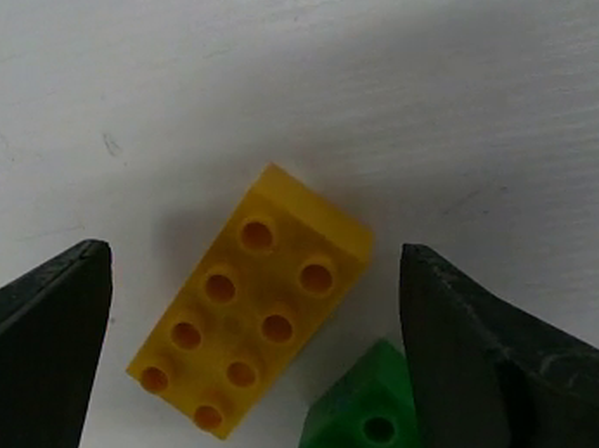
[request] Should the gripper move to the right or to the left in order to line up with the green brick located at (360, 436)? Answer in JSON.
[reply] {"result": "right"}
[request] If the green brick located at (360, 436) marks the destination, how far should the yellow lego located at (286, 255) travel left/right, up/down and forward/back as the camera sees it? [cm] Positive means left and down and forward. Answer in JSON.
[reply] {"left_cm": -1.8, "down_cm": 4.4, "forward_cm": 0.7}
